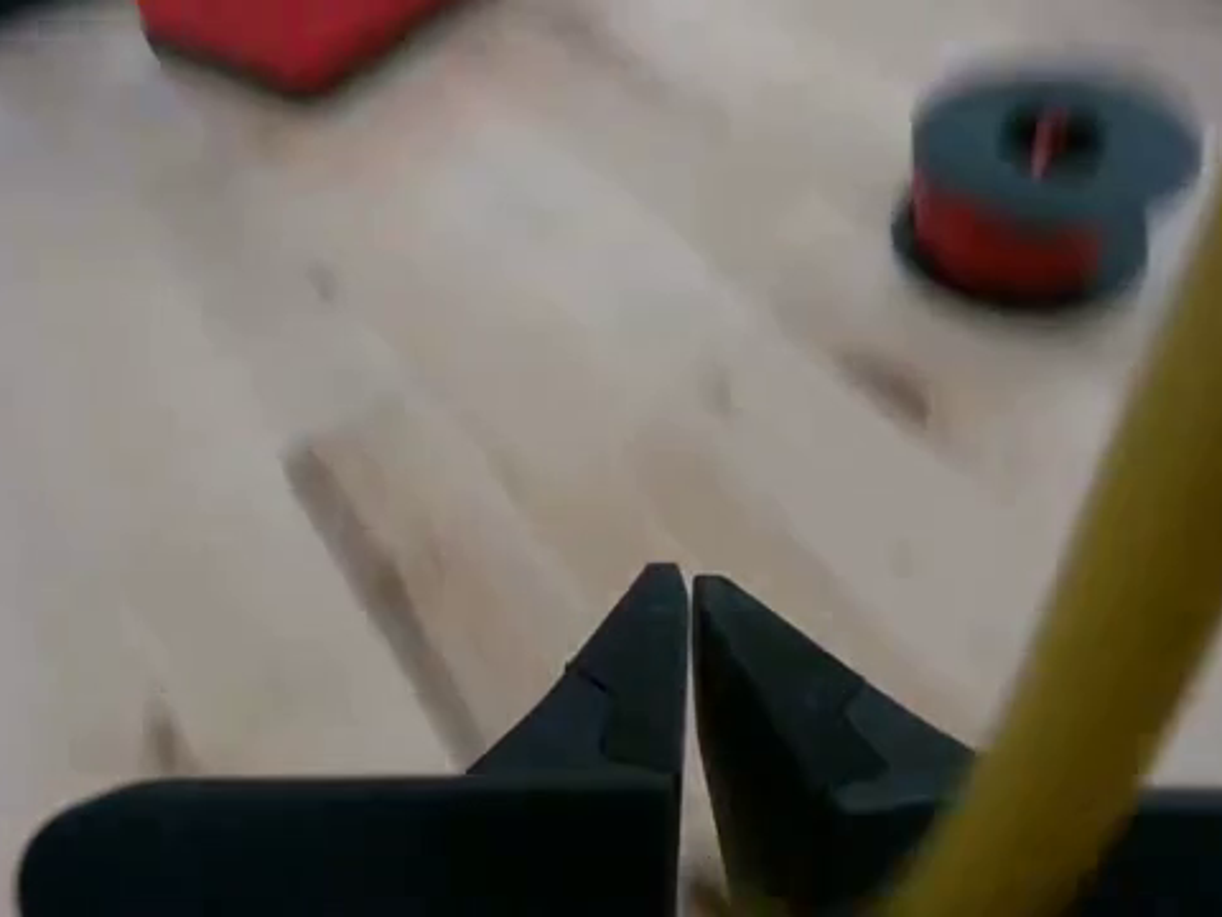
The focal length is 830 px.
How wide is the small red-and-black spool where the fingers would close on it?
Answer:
5.5 cm
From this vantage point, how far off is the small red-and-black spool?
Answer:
19.5 cm
